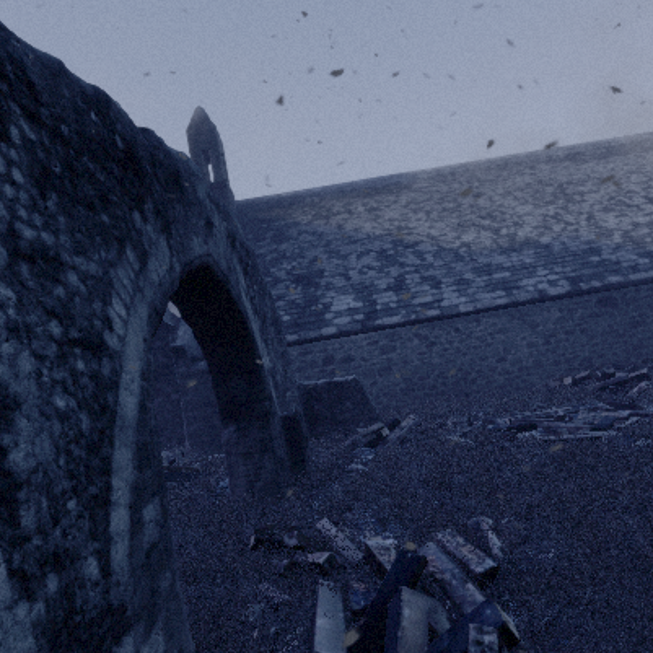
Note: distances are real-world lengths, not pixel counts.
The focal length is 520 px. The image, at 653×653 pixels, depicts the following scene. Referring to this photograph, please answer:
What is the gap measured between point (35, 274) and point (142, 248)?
144 centimetres

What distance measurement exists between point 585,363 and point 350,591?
13.3m

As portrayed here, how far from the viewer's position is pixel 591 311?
50.9 feet

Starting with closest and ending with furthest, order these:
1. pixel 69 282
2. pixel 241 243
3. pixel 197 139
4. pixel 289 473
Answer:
pixel 69 282 < pixel 241 243 < pixel 289 473 < pixel 197 139

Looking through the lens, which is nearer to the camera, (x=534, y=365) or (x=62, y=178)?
(x=62, y=178)

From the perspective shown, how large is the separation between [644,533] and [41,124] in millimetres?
5599

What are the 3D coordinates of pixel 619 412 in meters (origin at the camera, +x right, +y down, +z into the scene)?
(5.81, 1.72, 10.42)

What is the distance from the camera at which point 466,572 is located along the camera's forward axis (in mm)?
4442

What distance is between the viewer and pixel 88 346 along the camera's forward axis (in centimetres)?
292

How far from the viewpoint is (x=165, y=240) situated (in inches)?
181

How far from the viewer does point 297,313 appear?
1592 cm

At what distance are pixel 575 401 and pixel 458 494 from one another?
6764mm

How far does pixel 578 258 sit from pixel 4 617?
57.4ft

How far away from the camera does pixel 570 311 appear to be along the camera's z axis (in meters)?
15.5

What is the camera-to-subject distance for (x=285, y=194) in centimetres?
2186

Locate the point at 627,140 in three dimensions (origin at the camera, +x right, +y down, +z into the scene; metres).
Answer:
(12.62, -7.76, 22.35)

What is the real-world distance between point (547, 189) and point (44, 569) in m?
21.2

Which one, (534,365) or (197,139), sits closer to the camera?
(534,365)

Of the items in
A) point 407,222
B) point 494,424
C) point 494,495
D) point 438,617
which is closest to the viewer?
point 438,617

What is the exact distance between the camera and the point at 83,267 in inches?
121

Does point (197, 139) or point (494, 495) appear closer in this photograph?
point (494, 495)

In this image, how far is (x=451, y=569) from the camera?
422 centimetres

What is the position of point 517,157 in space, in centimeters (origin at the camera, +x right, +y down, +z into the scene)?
(797, -707, 2222)
